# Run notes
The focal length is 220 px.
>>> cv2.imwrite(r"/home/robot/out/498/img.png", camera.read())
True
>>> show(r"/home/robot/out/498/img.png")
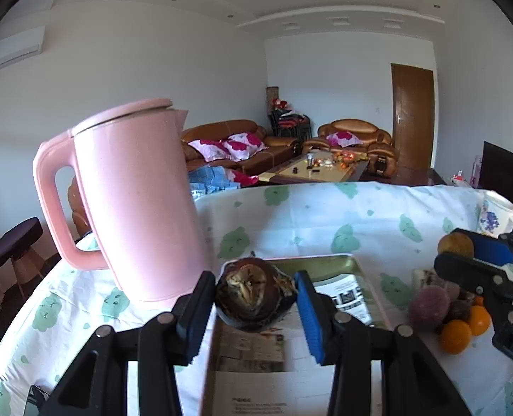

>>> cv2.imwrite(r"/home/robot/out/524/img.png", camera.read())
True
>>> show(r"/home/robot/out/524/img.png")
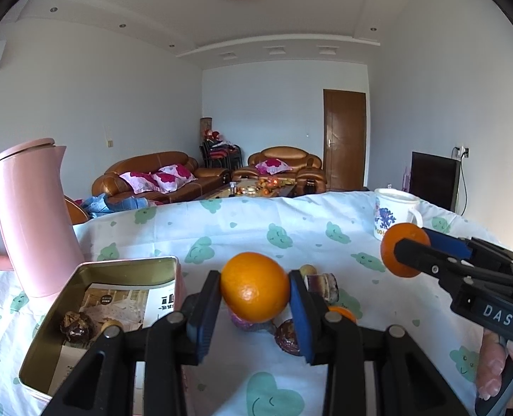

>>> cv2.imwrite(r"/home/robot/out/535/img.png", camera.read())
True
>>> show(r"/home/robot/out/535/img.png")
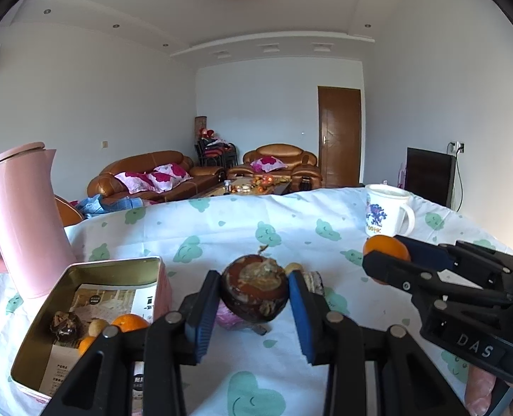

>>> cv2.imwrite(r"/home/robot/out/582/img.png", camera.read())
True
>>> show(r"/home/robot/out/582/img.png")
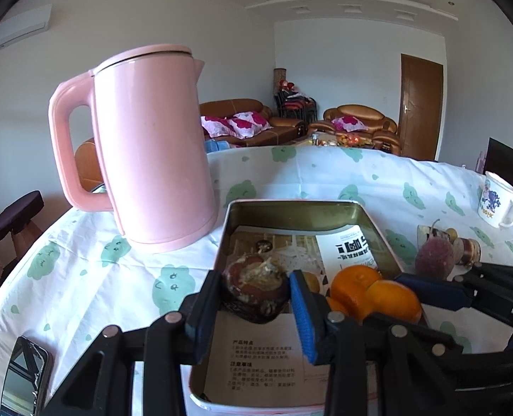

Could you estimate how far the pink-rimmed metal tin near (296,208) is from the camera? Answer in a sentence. It's about 9.5 inches away.
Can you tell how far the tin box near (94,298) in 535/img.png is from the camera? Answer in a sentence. The depth is 8.2 inches.
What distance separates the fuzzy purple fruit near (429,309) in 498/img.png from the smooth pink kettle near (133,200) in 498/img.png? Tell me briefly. Approximately 12.1 inches.
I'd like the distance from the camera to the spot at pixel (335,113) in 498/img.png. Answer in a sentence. It's 147.5 inches away.
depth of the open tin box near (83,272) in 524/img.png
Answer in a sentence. I'd say 8.3 inches.
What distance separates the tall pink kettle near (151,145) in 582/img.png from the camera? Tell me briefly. 7.6 inches, roughly.
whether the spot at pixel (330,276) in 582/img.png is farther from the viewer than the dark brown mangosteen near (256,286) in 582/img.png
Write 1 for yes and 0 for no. 1
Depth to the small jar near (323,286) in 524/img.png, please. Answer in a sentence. It's 8.7 inches away.
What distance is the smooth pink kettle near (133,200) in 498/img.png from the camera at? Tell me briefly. Somewhere near 7.2 inches.
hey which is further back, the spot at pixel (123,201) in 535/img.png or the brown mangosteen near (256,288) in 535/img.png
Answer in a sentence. The spot at pixel (123,201) in 535/img.png is further away.
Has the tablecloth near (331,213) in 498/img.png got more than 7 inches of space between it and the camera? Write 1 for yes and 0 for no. 1
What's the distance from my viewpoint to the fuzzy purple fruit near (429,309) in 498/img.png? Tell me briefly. About 5.6 inches from the camera.
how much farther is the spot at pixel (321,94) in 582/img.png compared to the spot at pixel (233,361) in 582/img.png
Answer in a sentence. That's about 142.9 inches.
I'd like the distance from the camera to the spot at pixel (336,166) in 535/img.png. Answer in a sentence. It's 161.2 inches away.
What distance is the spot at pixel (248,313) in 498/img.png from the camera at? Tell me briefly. Roughly 3.8 inches from the viewpoint.
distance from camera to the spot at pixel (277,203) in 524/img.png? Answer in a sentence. It's about 17.3 inches away.
